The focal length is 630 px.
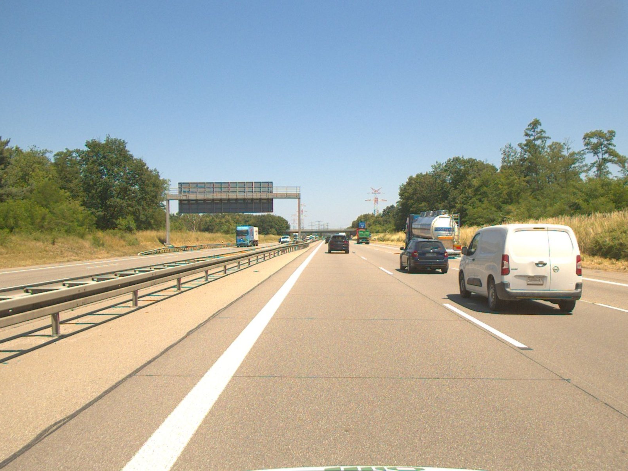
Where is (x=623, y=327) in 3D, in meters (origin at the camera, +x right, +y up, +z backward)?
(5.44, -1.55, -10.91)

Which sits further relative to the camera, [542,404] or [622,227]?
[622,227]

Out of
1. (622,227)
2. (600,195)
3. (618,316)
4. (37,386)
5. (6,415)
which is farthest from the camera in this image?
(600,195)

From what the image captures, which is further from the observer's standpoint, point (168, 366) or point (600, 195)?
point (600, 195)

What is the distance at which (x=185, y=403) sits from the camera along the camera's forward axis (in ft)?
19.3

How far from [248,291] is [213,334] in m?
8.07

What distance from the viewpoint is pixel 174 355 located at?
8.28m

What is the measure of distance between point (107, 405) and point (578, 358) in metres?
5.73

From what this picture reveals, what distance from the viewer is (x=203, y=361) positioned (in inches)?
311

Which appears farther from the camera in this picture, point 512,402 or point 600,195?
point 600,195

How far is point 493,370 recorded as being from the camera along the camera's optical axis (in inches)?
287

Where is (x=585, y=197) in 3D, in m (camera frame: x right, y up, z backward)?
(27.84, 3.68, -63.76)

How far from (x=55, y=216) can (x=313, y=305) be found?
209 ft

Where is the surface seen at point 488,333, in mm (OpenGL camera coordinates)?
(2913, -1549, -10465)

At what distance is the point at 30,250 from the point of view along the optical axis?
5416cm

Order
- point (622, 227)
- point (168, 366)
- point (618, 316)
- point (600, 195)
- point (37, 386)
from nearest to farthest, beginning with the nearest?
point (37, 386) → point (168, 366) → point (618, 316) → point (622, 227) → point (600, 195)

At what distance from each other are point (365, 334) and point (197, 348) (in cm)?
276

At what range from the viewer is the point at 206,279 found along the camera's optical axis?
21756mm

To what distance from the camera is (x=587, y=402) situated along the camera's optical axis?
19.6ft

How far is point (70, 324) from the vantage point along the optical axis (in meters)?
11.3

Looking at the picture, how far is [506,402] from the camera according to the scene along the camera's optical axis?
19.4 feet

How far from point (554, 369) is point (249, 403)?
3.76m

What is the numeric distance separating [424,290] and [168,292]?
732 centimetres
